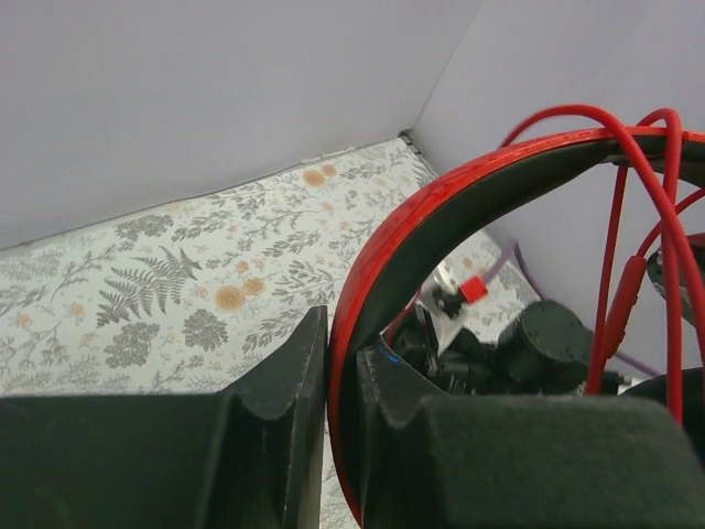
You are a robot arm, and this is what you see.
The spot at pixel <541, 72> — depth in cm? Use a full sentence.
The distance from the camera to the spot at pixel <541, 72> comes out to 71.2 cm.
What's nearer the camera in this picture, the spot at pixel <45, 82> or the spot at pixel <292, 169>? Use a full sentence.
In this photo, of the spot at pixel <45, 82> and the spot at pixel <292, 169>, the one closer to the camera is the spot at pixel <45, 82>.
What distance separates the spot at pixel <541, 72> from the spot at pixel <469, 23> in cm? Use a full sentence.
The straight-line distance between the spot at pixel <541, 72> and the spot at pixel <469, 23> is 16.7 cm.
Do you think the spot at pixel <469, 23> or the spot at pixel <652, 410> is closer to the camera? Use a full sentence.
For the spot at pixel <469, 23> versus the spot at pixel <652, 410>, closer to the camera is the spot at pixel <652, 410>.
Guess how far the spot at pixel <350, 474> is from the lens. Report lengths in cm. Use a full sentence.
Measured from the camera, the spot at pixel <350, 474> is 11.5 cm away.
